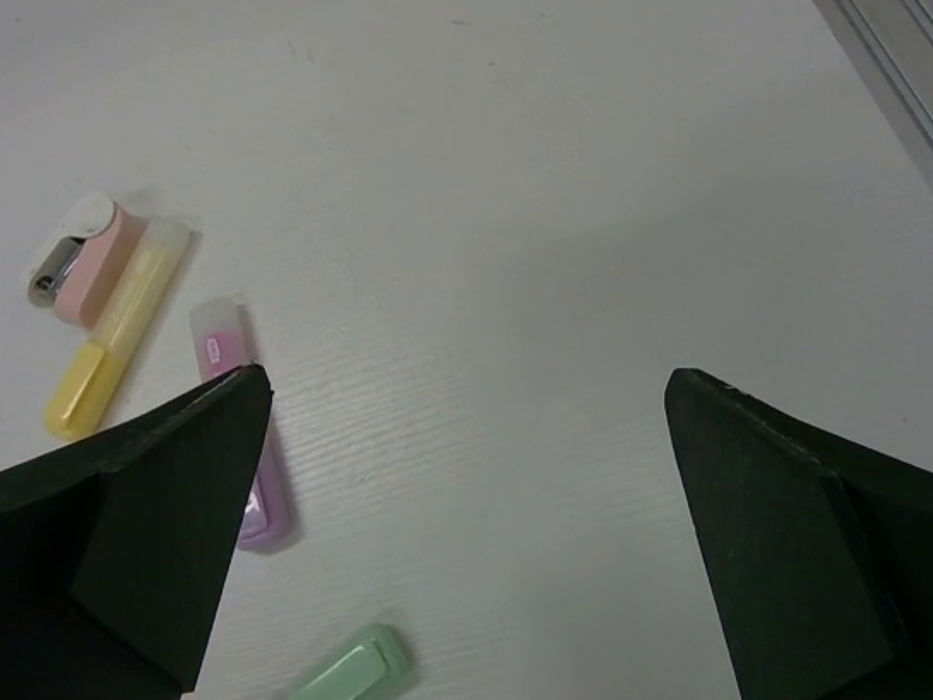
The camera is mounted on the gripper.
### In terms of width, is the yellow highlighter seen at [76, 409] smaller than 1 cm? (yes/no)
No.

### With the purple highlighter seen at [216, 320] as reference, answer right or left: where is the yellow highlighter seen at [76, 409] in the image?
Left.

